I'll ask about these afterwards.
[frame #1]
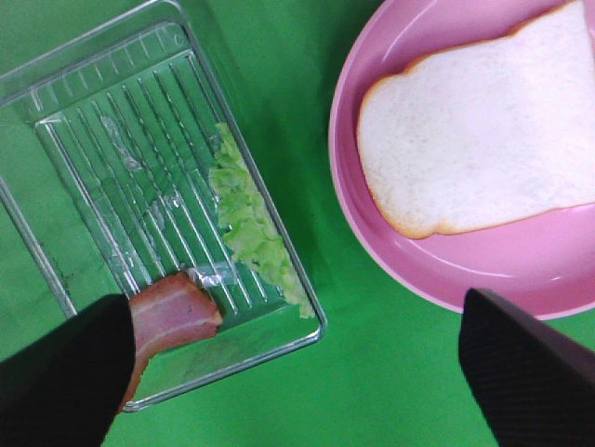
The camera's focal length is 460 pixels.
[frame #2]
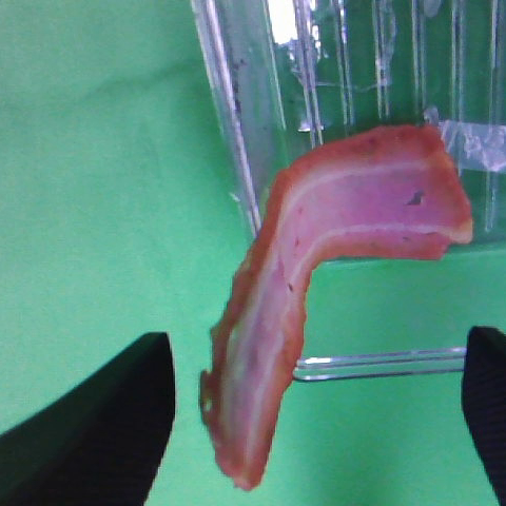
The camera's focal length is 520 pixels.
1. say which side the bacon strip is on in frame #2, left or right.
right
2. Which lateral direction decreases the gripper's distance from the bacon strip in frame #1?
left
